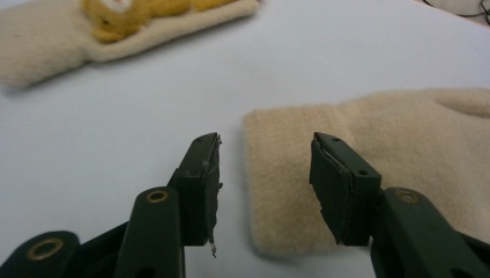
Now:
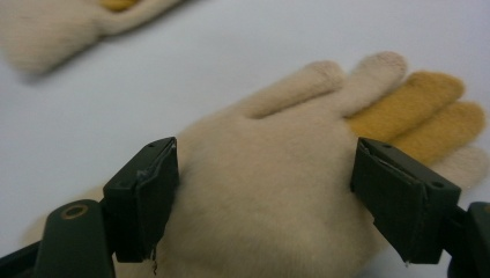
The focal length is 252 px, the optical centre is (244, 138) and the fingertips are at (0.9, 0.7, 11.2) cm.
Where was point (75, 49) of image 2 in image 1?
[58, 70]
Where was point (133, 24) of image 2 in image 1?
[118, 56]
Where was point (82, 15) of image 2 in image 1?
[70, 42]
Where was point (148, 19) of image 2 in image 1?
[134, 53]
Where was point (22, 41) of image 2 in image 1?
[7, 57]
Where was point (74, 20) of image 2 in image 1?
[62, 45]
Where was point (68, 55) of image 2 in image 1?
[50, 74]
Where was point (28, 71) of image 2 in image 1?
[8, 85]
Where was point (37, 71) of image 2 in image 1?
[17, 86]
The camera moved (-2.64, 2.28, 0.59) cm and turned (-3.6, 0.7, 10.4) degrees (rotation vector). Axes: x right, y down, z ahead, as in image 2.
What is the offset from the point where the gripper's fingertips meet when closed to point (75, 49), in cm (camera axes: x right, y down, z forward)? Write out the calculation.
Same point in image 1: (58, 70)
Lens distortion: small
Without the rotation = (58, 70) rotated by (3.6, -0.7, -10.4) degrees = (39, 88)
Disparity in y = 88 - 49 = 39 px
Pixels from centre = 88 - 138 = -50 px
Depth = (focal length · move down - pixels from centre · move ahead) / disparity = (252 · 2.28 - (-50) · 0.59) / 39 = (574.56 - (-29.5)) / 39 = 604.06 / 39 = 15.5 cm
Right of the camera ≈ -10.5 cm
Down from the camera ≈ -5.6 cm
Offset = (right, down, depth) - fingertips = (-10.5, -5.6, 15.5) - (0.9, 0.7, 11.2) = (-11.4, -6.3, 4.3) cm
Would the fingertips close on that exact spot? no
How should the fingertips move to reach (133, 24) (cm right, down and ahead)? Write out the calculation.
Same point in image 1: (118, 56)
Lens distortion: small
Without the rotation = (118, 56) rotated by (3.6, -0.7, -10.4) degrees = (97, 63)
Disparity in y = 63 - 24 = 39 px
Pixels from centre = 63 - 138 = -75 px
Depth = (focal length · move down - pixels from centre · move ahead) / disparity = (252 · 2.28 - (-75) · 0.59) / 39 = (574.56 - (-44.25)) / 39 = 618.81 / 39 = 15.9 cm
Right of the camera = (x - centre x) · depth / focal length = (133 - 244) · 15.9 / 252 = -7.0 cm
Down from the camera = (y - centre y) · depth / focal length = (24 - 138) · 15.9 / 252 = -7.2 cm
Offset = (right, down, depth) - fingertips = (-7.0, -7.2, 15.9) - (0.9, 0.7, 11.2) = (-7.9, -7.9, 4.7) cm
Would the fingertips close on that exact spot? no
